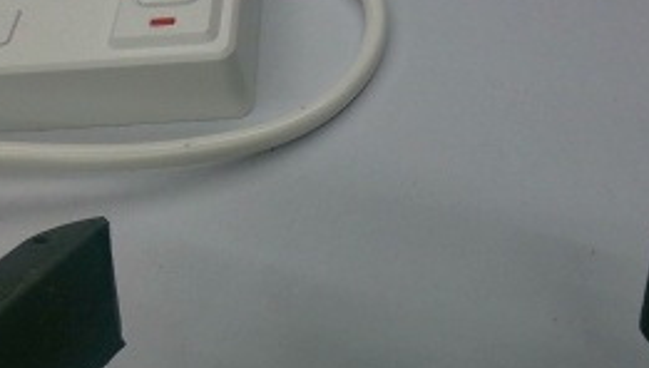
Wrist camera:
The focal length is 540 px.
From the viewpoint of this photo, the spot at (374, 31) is 7 inches away.
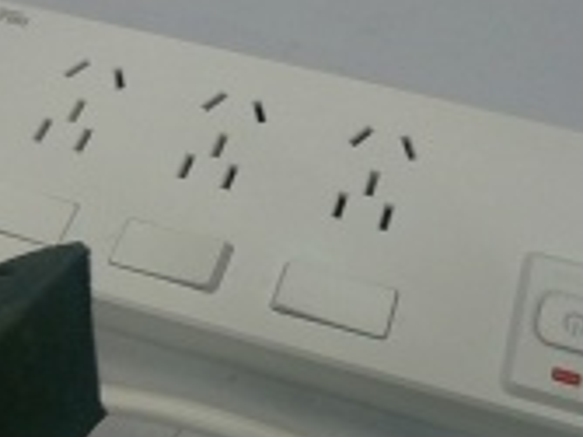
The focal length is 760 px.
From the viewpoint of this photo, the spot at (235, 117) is 9 inches away.
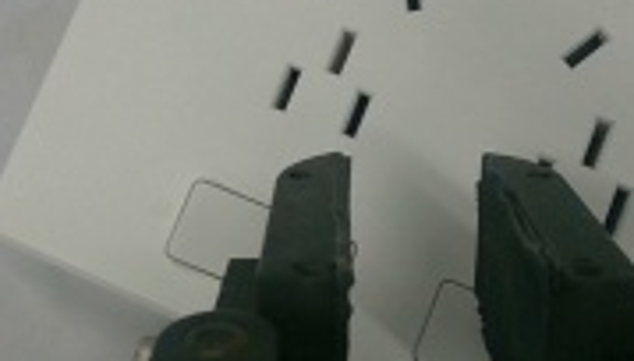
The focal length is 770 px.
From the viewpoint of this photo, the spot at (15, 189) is 5 inches away.
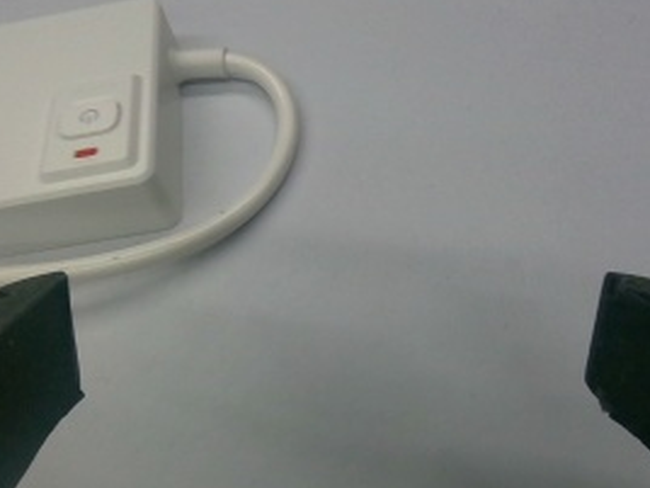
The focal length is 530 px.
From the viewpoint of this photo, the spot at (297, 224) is 6 inches away.
